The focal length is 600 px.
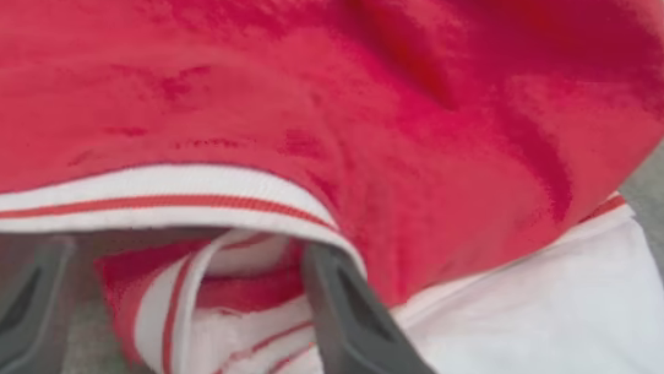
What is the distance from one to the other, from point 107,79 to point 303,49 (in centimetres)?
9.2

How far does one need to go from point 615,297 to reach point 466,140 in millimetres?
70

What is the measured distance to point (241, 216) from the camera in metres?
0.12

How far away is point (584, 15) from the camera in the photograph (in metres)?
0.22

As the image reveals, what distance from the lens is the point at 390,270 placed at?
0.16m

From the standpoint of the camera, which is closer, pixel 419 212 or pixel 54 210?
pixel 54 210

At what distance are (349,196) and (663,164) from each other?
0.18 m

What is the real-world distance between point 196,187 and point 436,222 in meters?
0.08

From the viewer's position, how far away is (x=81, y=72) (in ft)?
0.52

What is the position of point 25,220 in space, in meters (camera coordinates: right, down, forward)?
(-0.063, 0.007, 0.114)

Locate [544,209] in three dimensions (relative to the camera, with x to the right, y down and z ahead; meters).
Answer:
(0.065, 0.007, 0.204)

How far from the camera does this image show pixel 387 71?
243 millimetres

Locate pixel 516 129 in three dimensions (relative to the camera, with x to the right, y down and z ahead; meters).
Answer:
(0.060, -0.019, 0.217)

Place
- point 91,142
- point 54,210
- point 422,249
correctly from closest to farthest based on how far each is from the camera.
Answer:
point 54,210, point 91,142, point 422,249

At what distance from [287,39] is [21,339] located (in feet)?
0.59

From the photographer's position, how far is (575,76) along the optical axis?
0.22m

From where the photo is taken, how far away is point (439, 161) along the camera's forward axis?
202 mm

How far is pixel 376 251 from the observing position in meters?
0.16

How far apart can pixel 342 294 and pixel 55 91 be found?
10.4 centimetres

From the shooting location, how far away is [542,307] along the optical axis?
0.16 m

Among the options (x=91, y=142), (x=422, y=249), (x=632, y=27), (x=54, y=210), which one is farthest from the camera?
(x=632, y=27)

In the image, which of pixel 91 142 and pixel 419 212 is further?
pixel 419 212
